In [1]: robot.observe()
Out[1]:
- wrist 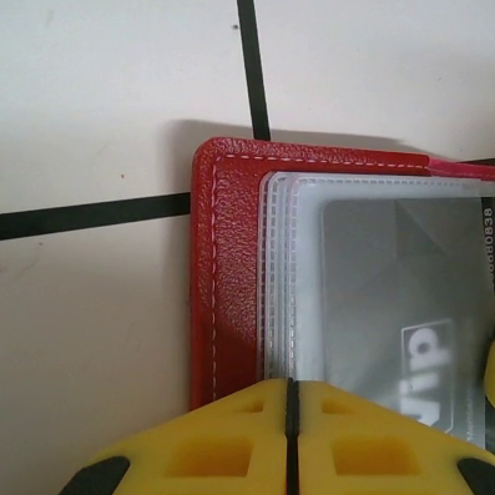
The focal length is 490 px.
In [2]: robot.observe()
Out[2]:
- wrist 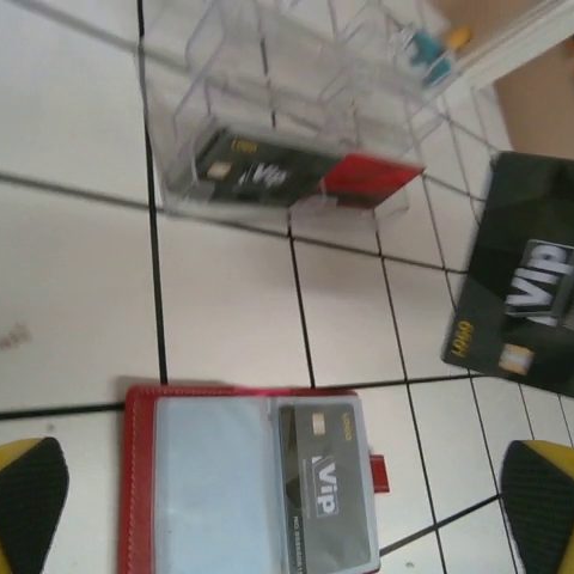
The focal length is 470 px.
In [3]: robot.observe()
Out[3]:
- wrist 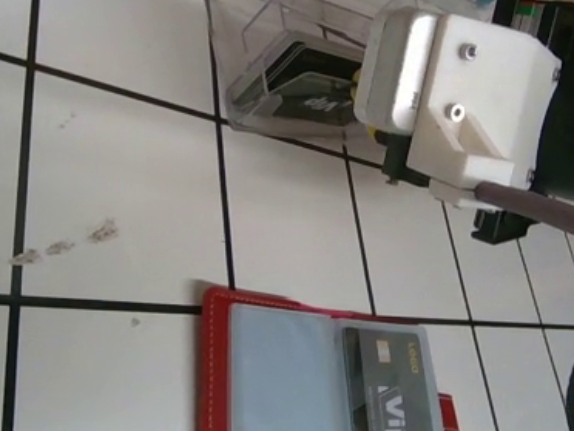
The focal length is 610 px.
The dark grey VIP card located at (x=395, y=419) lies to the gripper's right.
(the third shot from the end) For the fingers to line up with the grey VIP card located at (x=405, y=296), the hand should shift 2.4 centimeters right.
